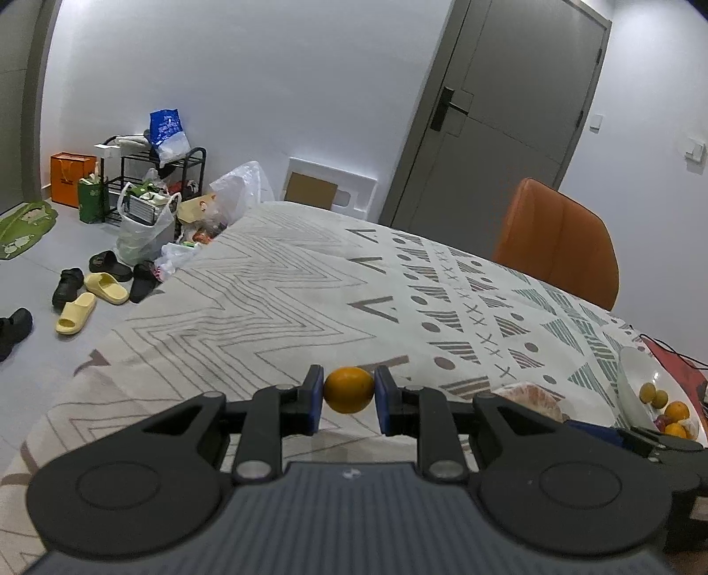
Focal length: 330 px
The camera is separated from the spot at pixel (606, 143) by 1.093 m.
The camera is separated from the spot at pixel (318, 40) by 1.209 m.
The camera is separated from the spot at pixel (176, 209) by 1.353 m.
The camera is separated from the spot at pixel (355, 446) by 0.168 m.
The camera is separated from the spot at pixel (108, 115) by 1.352 m.
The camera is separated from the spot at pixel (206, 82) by 1.312 m.
